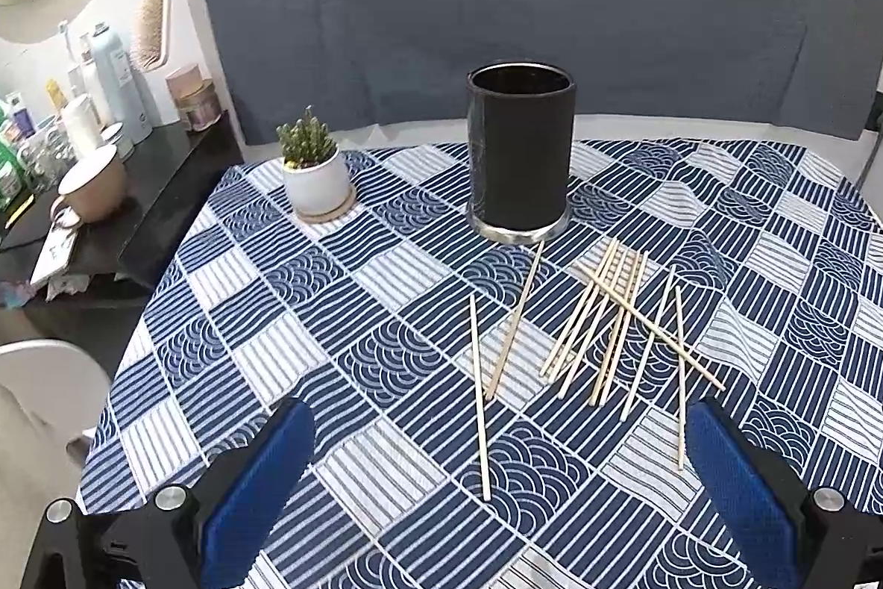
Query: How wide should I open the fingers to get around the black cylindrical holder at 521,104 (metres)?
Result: 0.096
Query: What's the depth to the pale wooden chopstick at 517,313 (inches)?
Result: 16.0
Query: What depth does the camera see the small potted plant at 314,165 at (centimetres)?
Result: 47.7
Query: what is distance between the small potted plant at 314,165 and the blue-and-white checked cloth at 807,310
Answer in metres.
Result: 0.559
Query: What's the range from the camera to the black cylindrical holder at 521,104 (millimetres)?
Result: 379
